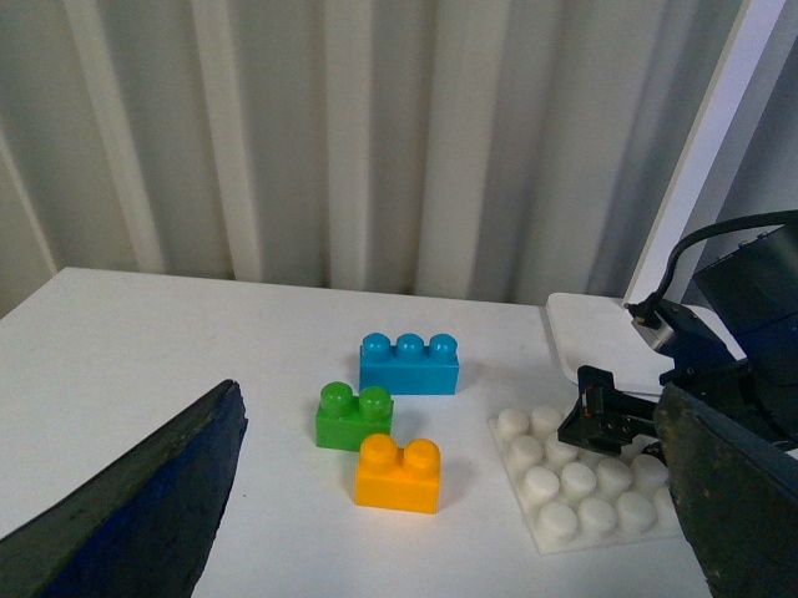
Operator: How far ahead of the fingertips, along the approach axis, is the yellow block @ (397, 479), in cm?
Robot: 18 centimetres.
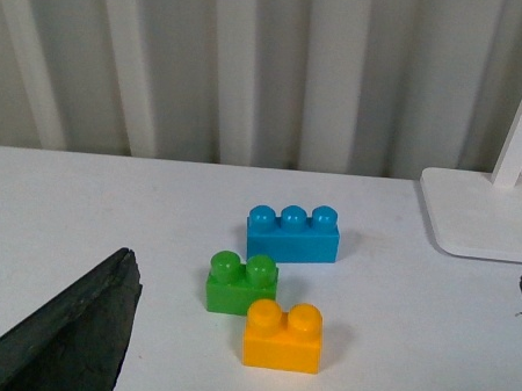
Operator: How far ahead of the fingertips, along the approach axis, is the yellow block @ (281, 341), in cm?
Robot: 18 centimetres.
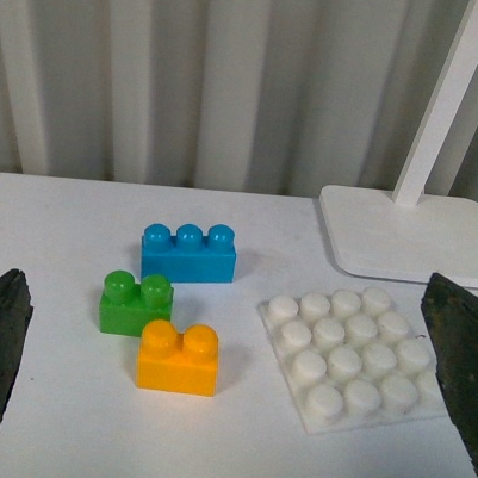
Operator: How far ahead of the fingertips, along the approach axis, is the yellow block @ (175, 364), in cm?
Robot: 18 centimetres.
